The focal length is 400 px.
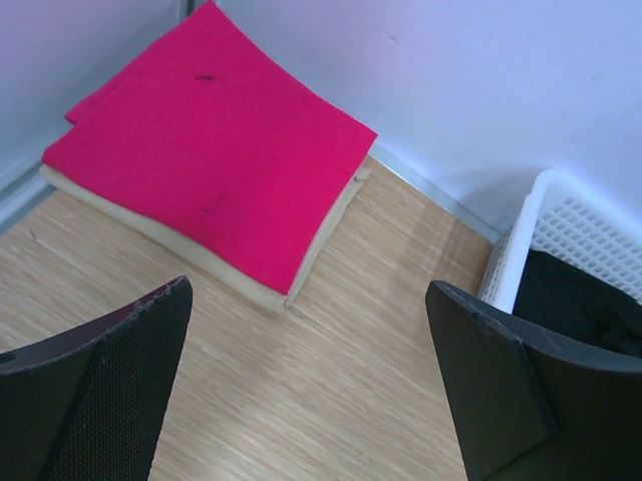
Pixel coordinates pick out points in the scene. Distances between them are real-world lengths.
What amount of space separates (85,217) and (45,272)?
53 millimetres

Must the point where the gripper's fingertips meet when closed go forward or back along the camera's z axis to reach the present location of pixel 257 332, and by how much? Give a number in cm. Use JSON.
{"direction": "forward", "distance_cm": 19.3}

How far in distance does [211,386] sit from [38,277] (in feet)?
0.519

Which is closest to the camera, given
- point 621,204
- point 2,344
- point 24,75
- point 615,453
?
point 615,453

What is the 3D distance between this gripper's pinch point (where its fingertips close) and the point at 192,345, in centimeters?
21.0

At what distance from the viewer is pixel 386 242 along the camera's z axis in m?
0.427

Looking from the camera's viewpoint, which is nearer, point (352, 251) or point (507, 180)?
point (352, 251)

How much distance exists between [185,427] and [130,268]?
0.135m

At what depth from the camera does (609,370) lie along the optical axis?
6.4 centimetres

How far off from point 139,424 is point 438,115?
40.7 cm

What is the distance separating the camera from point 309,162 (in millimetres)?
394

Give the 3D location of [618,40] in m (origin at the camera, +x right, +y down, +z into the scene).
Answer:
(0.231, -0.157, 0.304)

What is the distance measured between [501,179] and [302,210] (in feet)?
0.776

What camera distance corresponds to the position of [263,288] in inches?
13.38

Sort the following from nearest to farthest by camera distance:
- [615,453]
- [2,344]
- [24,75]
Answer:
1. [615,453]
2. [2,344]
3. [24,75]

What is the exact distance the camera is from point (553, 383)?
0.076 meters

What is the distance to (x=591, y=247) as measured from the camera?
440mm

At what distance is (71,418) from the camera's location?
77mm

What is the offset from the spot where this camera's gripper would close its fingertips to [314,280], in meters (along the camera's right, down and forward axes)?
(-0.004, 0.018, 0.230)

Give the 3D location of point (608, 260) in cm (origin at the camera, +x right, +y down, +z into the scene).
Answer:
(32.6, 2.0, 44.3)

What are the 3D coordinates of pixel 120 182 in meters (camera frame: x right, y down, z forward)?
(-0.165, -0.049, 0.321)

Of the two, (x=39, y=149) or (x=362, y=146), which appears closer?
(x=39, y=149)

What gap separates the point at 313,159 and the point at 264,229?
96 millimetres

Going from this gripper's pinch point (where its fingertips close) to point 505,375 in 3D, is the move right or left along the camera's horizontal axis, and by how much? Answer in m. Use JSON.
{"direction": "right", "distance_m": 0.048}

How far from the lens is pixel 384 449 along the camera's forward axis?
0.341 metres

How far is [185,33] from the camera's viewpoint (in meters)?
0.389

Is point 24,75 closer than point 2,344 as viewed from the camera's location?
No
